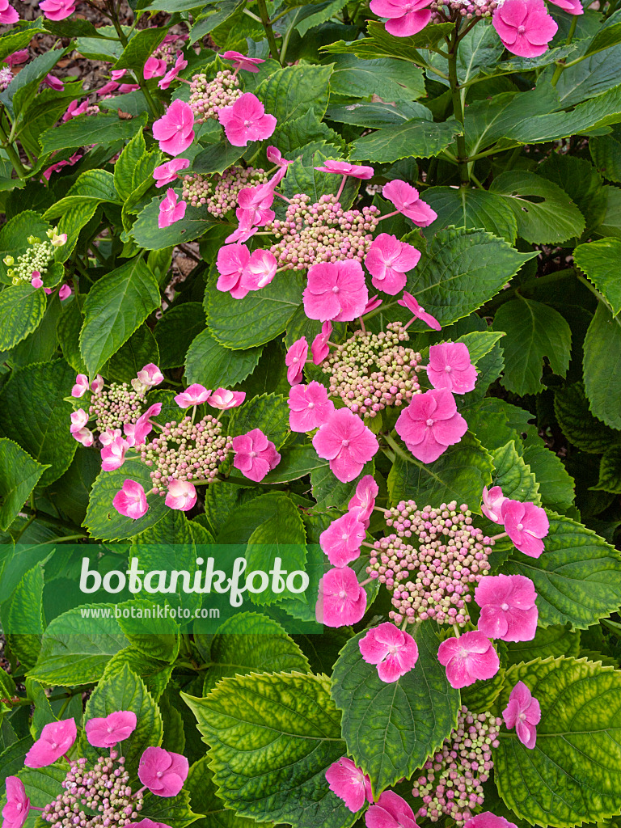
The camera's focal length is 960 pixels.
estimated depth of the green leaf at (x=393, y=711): 523 mm
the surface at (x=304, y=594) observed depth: 665 mm
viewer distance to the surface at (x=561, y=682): 571 mm
